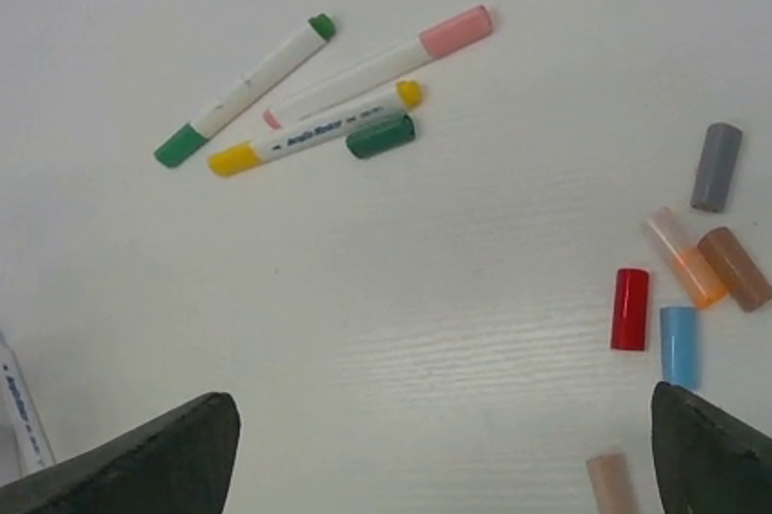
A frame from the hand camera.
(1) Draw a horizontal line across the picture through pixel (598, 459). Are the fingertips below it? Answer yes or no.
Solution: no
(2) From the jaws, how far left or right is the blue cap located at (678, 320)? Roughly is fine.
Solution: right: 82 millimetres
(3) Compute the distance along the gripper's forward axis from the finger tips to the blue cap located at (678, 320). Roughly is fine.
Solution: 81 millimetres
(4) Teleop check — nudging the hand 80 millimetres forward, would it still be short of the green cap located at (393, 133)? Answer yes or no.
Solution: yes
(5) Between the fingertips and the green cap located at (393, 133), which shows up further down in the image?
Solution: the fingertips
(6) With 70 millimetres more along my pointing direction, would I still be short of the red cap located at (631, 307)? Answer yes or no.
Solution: yes
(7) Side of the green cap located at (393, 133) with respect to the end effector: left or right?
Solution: left
